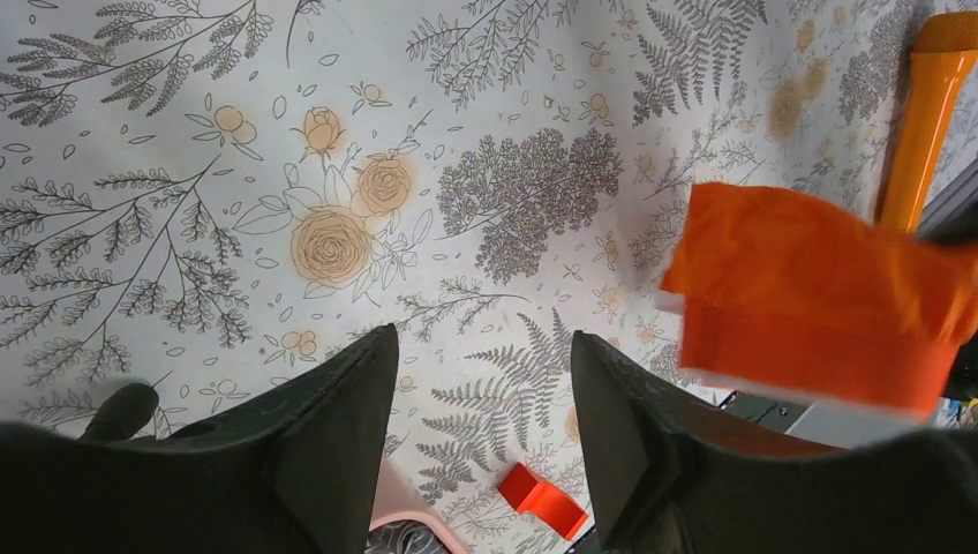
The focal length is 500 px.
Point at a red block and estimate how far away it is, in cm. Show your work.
Position in the image: (540, 499)
Edges: (533, 515), (554, 484)
Span in the image = sqrt((554 - 533)^2 + (515 - 484)^2) = 37 px
Actual span ≈ 2.8 cm
Distance from the camera = focal length * actual span / span in the image = 500 * 2.8 / 37 = 37.8 cm
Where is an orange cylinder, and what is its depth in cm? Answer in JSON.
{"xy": [923, 115], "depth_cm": 46.3}
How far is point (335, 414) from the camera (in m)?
0.090
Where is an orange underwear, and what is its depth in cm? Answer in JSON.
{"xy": [819, 306], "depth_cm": 19.4}
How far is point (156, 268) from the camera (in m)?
0.212
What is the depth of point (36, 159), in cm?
18.3
